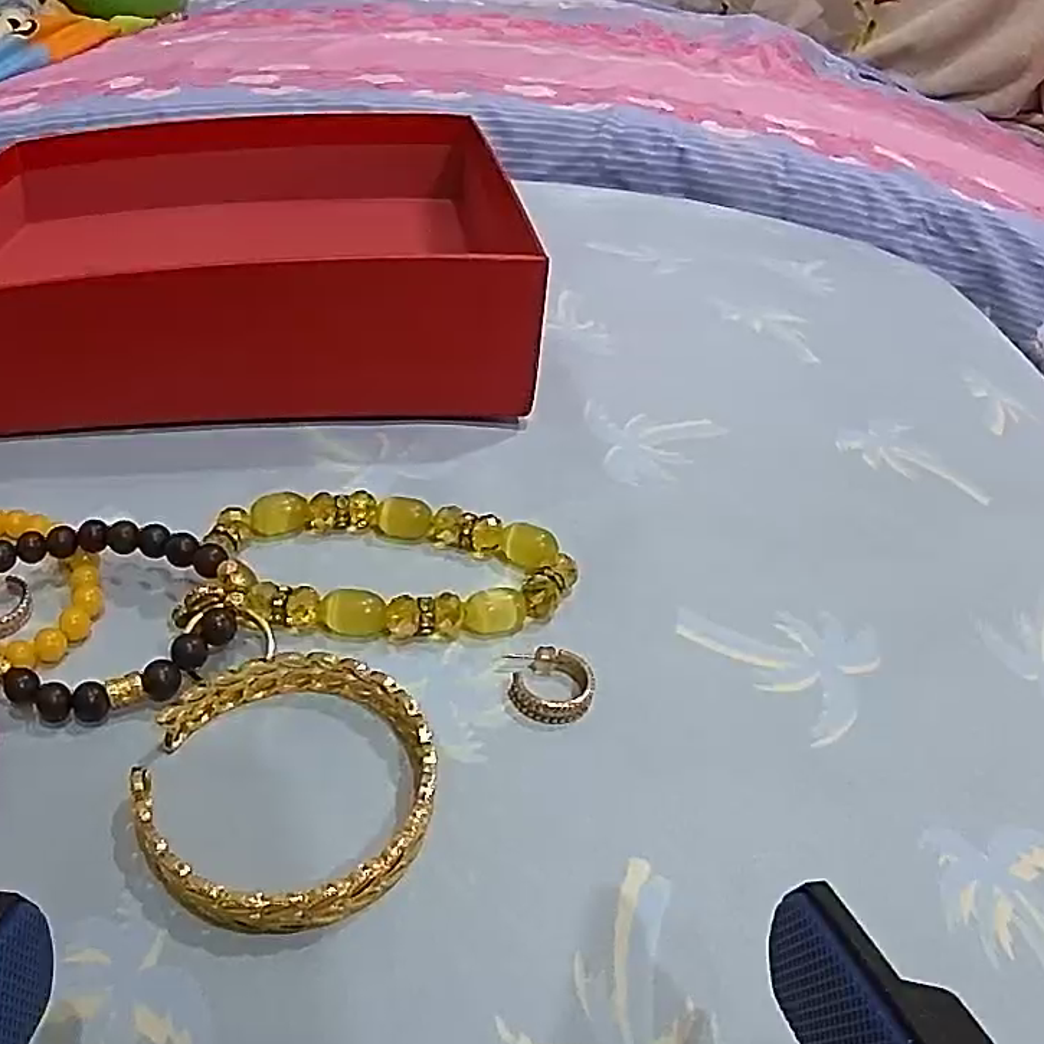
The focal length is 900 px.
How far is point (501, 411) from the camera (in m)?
0.252
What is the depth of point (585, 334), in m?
0.304
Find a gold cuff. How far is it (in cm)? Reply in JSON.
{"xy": [251, 910], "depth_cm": 14.1}
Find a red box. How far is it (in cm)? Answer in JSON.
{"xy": [259, 267], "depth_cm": 21.5}
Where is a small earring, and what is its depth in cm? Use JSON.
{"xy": [547, 657], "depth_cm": 18.7}
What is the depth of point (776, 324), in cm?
32.4
